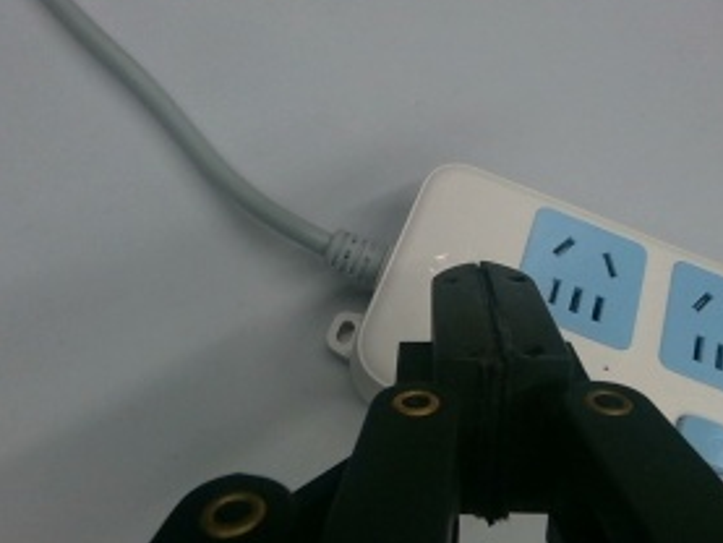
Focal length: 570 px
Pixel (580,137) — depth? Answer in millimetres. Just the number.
206

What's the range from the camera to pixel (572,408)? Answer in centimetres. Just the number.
7.0

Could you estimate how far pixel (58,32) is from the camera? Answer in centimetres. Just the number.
20.7

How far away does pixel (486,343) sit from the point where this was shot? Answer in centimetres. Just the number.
8.3

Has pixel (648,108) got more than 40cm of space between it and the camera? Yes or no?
No

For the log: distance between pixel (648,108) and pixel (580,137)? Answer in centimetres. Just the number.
3.6

